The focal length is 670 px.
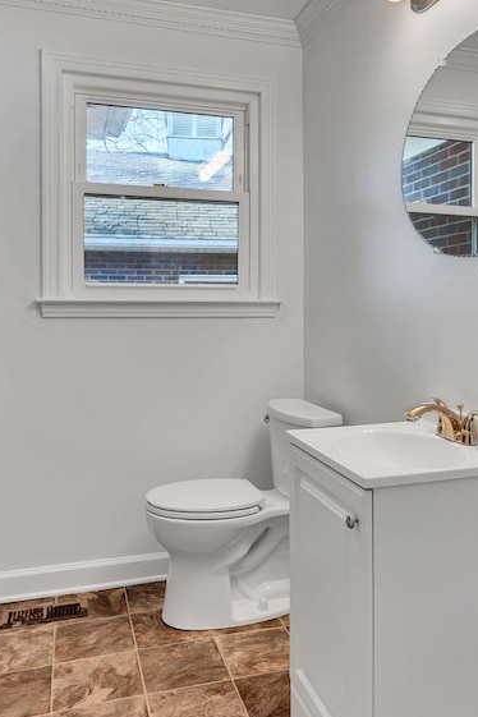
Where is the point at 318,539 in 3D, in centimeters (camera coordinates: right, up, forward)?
(19, -43, 162)

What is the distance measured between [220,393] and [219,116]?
1.24 m

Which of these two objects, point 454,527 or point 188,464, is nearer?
point 454,527

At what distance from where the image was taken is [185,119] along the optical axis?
9.53 feet

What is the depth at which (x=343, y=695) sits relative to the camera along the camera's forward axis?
1.51m

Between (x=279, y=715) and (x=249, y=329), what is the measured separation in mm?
1519

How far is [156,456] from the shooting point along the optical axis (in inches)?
114

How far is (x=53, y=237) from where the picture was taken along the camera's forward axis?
2705 millimetres

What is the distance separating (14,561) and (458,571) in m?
1.95

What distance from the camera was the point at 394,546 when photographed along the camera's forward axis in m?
1.37

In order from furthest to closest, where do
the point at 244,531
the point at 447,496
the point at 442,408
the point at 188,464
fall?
the point at 188,464 → the point at 244,531 → the point at 442,408 → the point at 447,496

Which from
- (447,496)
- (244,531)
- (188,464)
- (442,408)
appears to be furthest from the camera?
(188,464)

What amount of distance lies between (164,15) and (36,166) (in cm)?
83

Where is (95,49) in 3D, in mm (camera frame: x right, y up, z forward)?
(-588, 1269, 2694)

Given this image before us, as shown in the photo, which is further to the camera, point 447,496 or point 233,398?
point 233,398

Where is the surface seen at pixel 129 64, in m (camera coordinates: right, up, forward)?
(-0.45, 1.23, 2.73)

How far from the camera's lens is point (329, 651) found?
1589mm

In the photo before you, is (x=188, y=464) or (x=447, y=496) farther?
(x=188, y=464)

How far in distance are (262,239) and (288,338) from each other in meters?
0.46

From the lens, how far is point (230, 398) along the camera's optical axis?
2.97m

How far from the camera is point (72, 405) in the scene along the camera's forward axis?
110 inches

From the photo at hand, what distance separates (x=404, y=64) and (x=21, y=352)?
1.79 metres

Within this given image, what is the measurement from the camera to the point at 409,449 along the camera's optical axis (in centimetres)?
178
